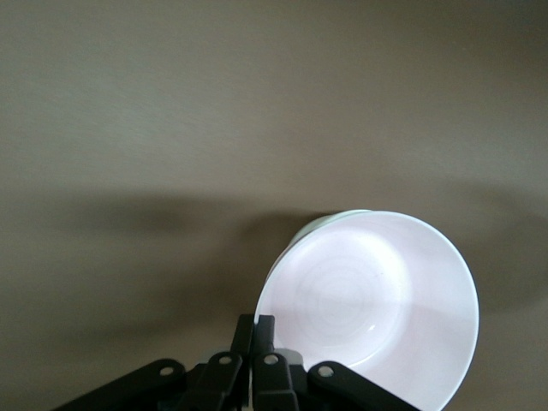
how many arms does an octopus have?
eight arms
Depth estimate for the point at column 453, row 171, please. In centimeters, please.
34.1
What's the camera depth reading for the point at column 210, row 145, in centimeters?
26.6
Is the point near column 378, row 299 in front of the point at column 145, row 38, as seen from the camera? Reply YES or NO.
YES
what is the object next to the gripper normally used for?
it's normally used for holding food or drink.
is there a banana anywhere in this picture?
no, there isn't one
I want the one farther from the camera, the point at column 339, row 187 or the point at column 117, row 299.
point at column 339, row 187
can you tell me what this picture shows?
a black gripper is at the edge of a white, round, hollow cup or bowl, with a plain brownish-grey surface behind it.
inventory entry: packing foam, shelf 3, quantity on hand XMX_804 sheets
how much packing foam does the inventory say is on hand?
the inventory lists XMX_804 sheets of packing foam on hand.
